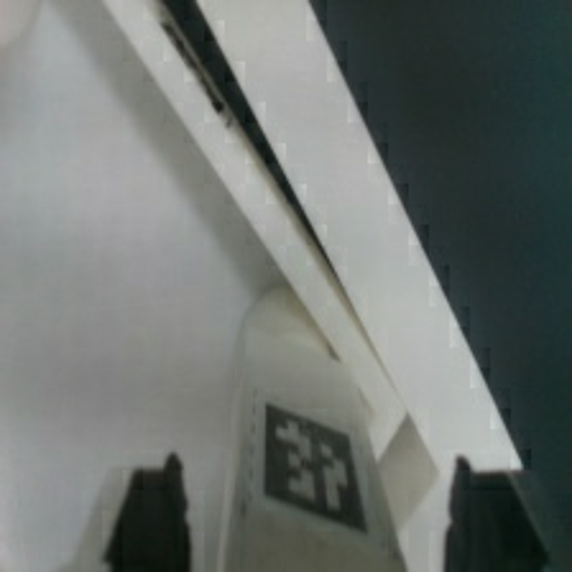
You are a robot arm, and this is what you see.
The distance between the lens and point <197, 496> is 149 mm.
From the viewpoint of this photo, point <111, 443> is 144 mm away.
Point <134, 366> is at a depth of 140 mm.
Seen from the camera, point <489, 121> lies at a depth of 137 mm.
The depth of point <366, 57> is 130 mm.
